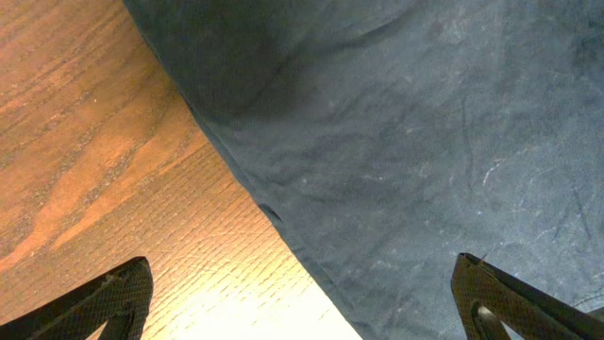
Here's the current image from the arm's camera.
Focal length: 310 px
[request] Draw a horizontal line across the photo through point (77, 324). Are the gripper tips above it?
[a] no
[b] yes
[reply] [b]
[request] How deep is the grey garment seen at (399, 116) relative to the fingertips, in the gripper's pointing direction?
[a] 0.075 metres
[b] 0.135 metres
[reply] [b]
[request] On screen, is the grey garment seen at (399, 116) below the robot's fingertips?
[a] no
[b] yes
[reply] [a]
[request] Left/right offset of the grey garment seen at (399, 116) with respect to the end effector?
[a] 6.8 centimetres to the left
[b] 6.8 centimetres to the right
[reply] [b]
